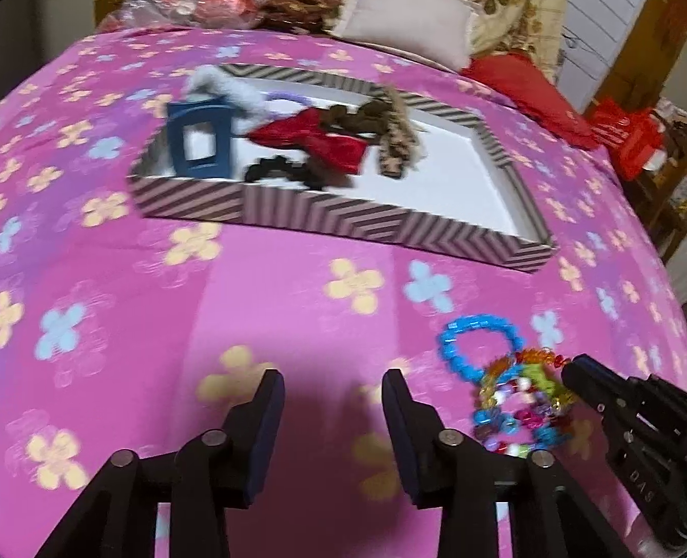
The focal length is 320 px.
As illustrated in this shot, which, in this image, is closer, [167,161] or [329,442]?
[329,442]

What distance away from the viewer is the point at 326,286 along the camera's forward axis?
192 mm

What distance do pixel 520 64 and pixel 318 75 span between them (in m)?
0.75

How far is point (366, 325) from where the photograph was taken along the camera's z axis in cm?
18.4

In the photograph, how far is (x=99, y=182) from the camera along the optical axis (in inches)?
7.79

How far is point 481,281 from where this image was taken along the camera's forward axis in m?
0.23

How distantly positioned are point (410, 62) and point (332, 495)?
0.71m

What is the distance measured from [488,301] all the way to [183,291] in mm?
208

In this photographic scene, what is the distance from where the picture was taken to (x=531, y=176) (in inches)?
14.81

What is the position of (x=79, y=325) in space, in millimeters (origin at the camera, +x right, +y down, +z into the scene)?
(-156, 25, 137)

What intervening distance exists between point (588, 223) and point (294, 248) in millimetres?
433

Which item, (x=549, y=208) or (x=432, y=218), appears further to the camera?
(x=549, y=208)

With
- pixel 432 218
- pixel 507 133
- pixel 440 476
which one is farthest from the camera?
pixel 507 133

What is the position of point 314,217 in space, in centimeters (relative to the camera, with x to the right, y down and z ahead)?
(-1.8, -3.9, 19.7)

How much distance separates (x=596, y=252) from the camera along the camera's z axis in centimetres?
32.5

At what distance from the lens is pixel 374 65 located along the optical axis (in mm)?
458

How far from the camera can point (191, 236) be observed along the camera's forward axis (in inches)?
7.48

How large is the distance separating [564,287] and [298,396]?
0.880 feet

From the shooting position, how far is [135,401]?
127 mm

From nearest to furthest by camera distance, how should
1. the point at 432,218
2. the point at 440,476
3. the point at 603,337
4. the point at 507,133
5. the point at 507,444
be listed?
1. the point at 440,476
2. the point at 507,444
3. the point at 432,218
4. the point at 603,337
5. the point at 507,133

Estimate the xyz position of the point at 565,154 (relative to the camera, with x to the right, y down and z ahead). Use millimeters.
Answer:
(480, -277, 522)

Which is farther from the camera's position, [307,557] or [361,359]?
[361,359]

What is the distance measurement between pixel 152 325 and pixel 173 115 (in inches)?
5.18
